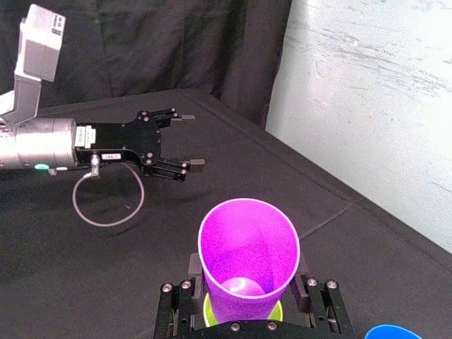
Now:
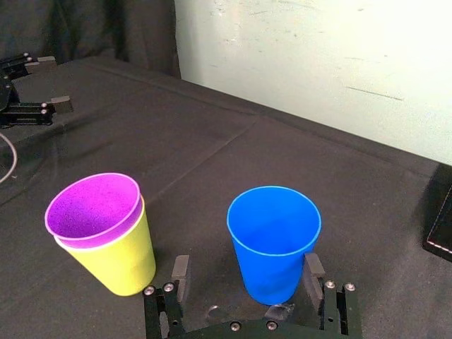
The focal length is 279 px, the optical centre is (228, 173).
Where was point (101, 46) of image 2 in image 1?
[202, 81]
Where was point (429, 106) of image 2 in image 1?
out of view
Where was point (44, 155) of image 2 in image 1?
[152, 189]
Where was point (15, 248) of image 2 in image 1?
[129, 286]
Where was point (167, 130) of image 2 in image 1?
[262, 193]
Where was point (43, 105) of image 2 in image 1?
[183, 165]
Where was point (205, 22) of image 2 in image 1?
[300, 79]
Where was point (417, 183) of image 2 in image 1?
out of view
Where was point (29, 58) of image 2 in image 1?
[175, 114]
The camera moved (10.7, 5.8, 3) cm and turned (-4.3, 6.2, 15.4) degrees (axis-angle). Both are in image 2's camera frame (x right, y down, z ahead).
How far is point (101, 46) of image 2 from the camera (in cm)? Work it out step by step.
Same point in image 1: (202, 81)
Lens distortion: small
Without the rotation = (202, 81) rotated by (4.3, -6.2, -15.4) degrees = (143, 70)
Disparity in x = 143 - 101 = 42 px
Pixels from centre = 143 - 228 = -85 px
Depth = (focal length * move right - pixels from centre * move ahead) / disparity = (279 * 10.7 - (-85) * 3) / 42 = (2985.3 - (-255)) / 42 = 3240.3 / 42 = 77.2 cm
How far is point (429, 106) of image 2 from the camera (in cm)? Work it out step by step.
Same point in image 1: out of view, so can't triangulate
Depth ~ 54.6 cm
